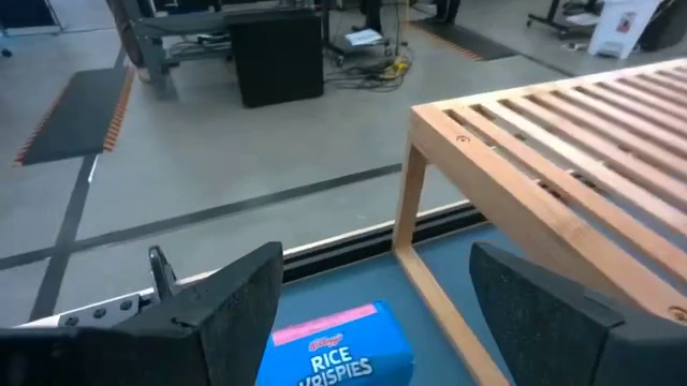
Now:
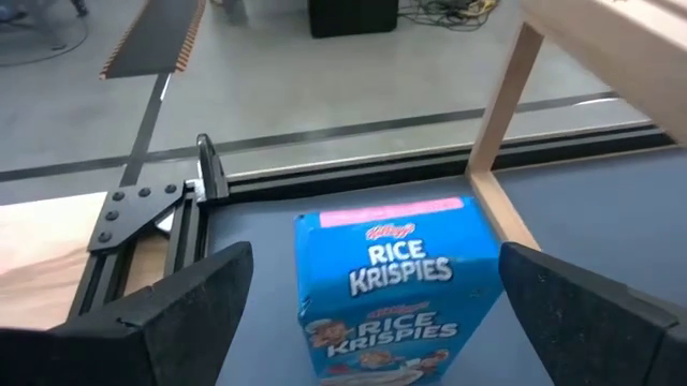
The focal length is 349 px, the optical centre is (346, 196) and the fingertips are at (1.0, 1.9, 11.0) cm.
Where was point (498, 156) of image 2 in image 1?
[415, 232]
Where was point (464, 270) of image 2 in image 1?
[380, 365]
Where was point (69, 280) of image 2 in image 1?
out of view
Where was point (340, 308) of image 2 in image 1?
out of view
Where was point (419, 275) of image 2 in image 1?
[349, 373]
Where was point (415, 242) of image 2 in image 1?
[344, 349]
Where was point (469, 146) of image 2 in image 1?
[391, 226]
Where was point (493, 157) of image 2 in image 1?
[411, 234]
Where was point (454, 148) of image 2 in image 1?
[379, 229]
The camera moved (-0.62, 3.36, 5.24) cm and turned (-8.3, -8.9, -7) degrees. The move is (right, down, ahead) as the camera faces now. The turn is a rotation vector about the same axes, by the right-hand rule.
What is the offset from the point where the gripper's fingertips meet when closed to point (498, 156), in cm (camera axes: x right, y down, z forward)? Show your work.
Match in image 1: (415, 232)
Lens distortion: small
Without the rotation = (415, 232) rotated by (8.3, 8.9, 7) degrees = (471, 194)
Shift in y = 194 - 156 = 38 px
Pixels from centre = 194 - 196 = -2 px
Depth = (focal length × move down - pixels from centre × move ahead) / shift = (349 × 3.36 - (-2) × 5.24) / 38 = (1172.64 - (-10.48)) / 38 = 1183.12 / 38 = 31.1 cm
Right of the camera ≈ 13.7 cm
Down from the camera ≈ -3.7 cm
From the fingertips = (right, down, depth) - fingertips = (13.7, -3.7, 31.1) - (1.0, 1.9, 11.0) = (12.7, -5.6, 20.1) cm
If I closed now, would that point be between the fingertips? no
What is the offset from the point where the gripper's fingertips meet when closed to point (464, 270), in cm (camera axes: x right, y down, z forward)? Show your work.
Match in image 1: (380, 365)
Lens distortion: small
Without the rotation = (380, 365) rotated by (8.3, 8.9, 7) degrees = (415, 315)
Shift in x = 415 - 464 = -49 px
Pixels from centre = 415 - 346 = 69 px
Depth = (focal length × move right - pixels from centre × move ahead) / shift = (349 × (-0.62) - 69 × 5.24) / (-49) = (-216.38 - 361.56) / (-49) = -577.94 / (-49) = 11.8 cm
Right of the camera = (x - centre x) × depth / focal length = (464 - 346) × 11.8 / 349 = 4.0 cm
Down from the camera = (y - centre y) × depth / focal length = (270 - 196) × 11.8 / 349 = 2.5 cm
From the fingertips = (right, down, depth) - fingertips = (4.0, 2.5, 11.8) - (1.0, 1.9, 11.0) = (3.0, 0.6, 0.8) cm
If I closed now, would that point be between the fingertips? maybe
